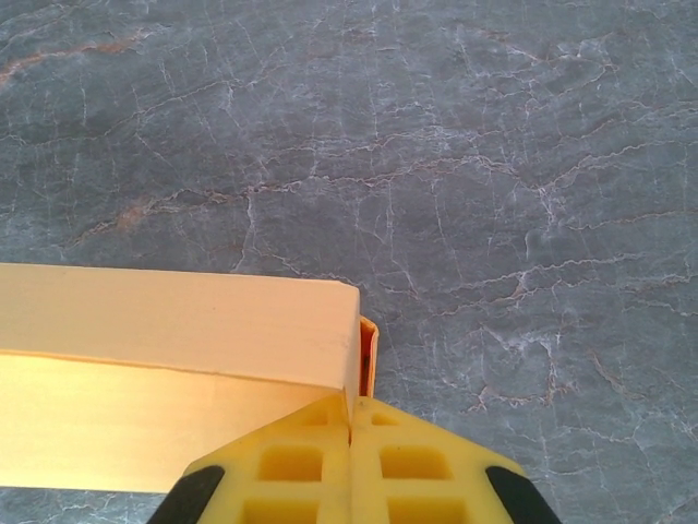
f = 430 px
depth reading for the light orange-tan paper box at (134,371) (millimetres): 83
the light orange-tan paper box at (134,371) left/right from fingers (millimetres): 43 to the left
